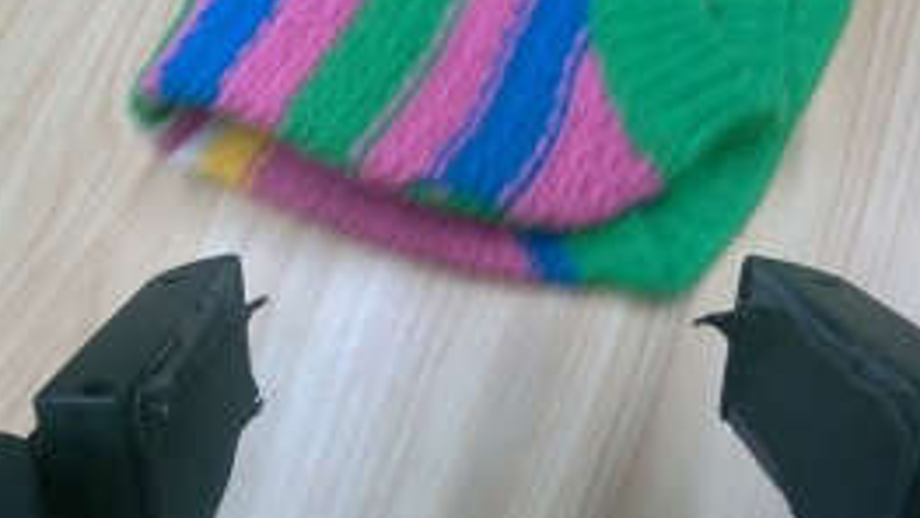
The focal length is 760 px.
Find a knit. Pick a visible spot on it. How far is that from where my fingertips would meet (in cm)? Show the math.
Where the fingertips would meet: at (502, 362), depth ~ 11.2 cm
Knit: at (491, 78), depth ~ 16.6 cm
Forward = object depth - fingertip depth = 16.6 - 11.2 = 5.4 cm
Right of the fingertips ~ 0.3 cm
Down from the fingertips ~ -5.9 cm
Total distance = sqrt(forward**2 + right**2 + down**2) = sqrt(5.4**2 + 0.3**2 + (-5.9)**2) = 8.0 cm
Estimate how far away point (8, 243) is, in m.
0.183
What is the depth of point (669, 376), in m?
0.141
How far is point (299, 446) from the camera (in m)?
0.148
